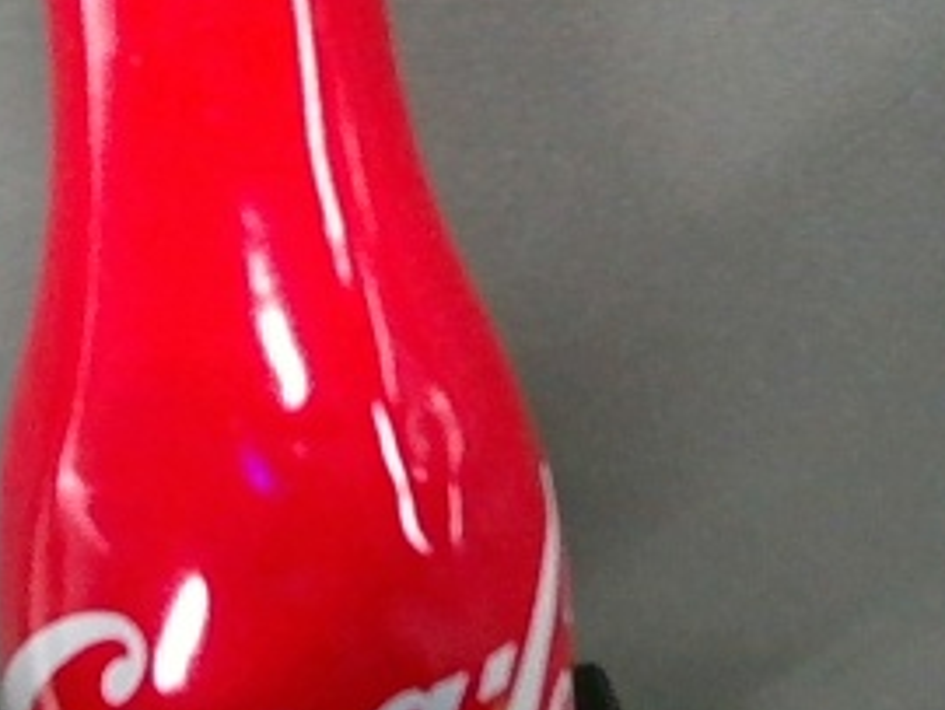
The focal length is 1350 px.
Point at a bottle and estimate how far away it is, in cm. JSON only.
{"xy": [285, 575], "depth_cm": 9.5}
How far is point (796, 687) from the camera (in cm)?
16.4
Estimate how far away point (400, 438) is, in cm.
9.8
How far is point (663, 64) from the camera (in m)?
0.15
